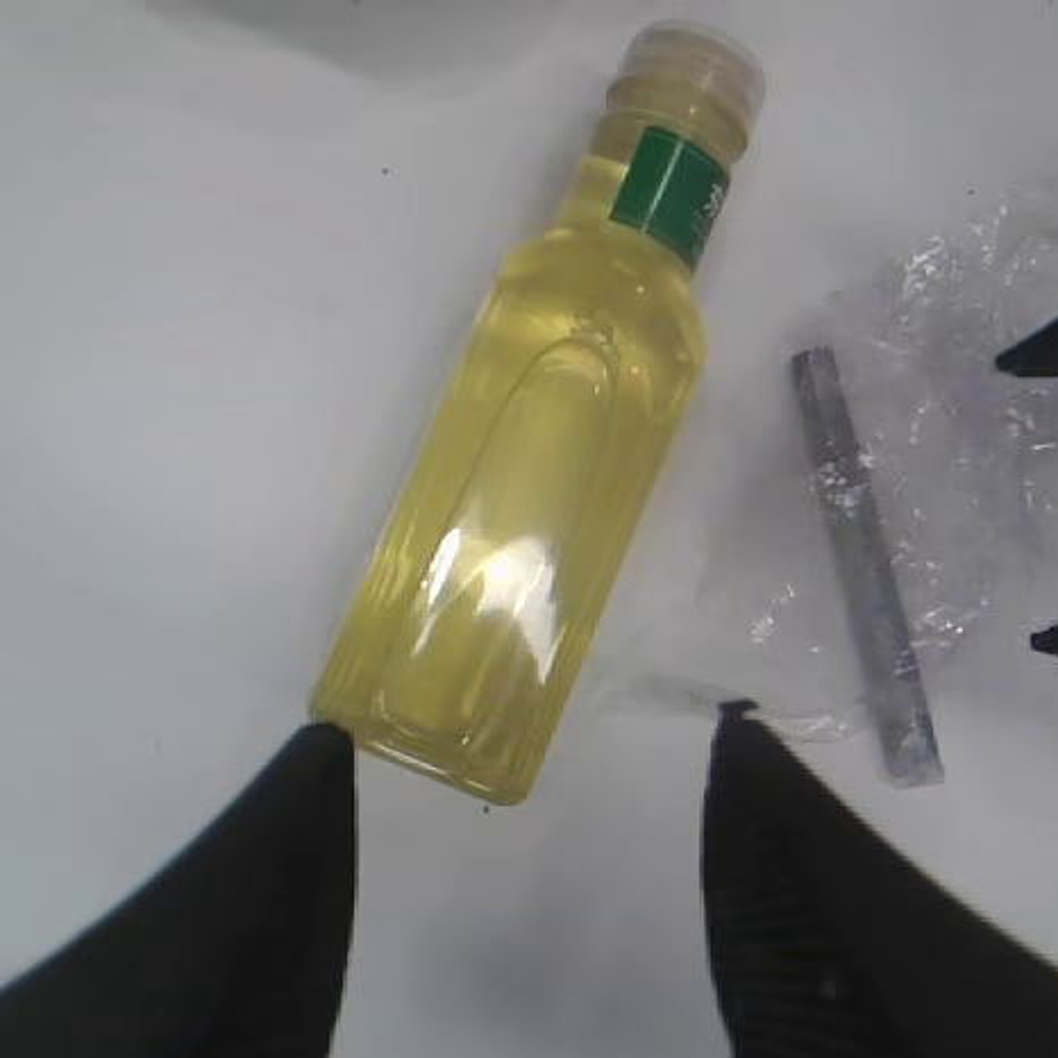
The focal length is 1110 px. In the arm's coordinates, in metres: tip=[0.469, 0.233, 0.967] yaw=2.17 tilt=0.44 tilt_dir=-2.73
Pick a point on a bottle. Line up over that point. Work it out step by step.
Bottle: at (475, 611)
Spot straight below the gripper: (466, 681)
Error right in the image ≈ 0.002 m
Error up in the image ≈ 0.017 m
Image right, in the arm's axes = (cos(yaw), sin(yaw)) = (cos(2.17), sin(2.17)) = (-0.564, 0.826)
Image up, in the arm's axes = (-sin(yaw), cos(yaw)) = (-0.826, -0.564)
Move = error right * image right + error up * image up = 0.002 * (-0.564, 0.826) + 0.017 * (-0.826, -0.564) = (-0.015, -0.008) m
Target = tip + move = (0.469, 0.233) + (-0.015, -0.008) = (0.454, 0.225) m
Length of the move = sqrt((-0.015)^2 + (-0.008)^2) = 0.017 m
Lined up before the move (within 0.02 m)? 0.017 < 0.02, so yes
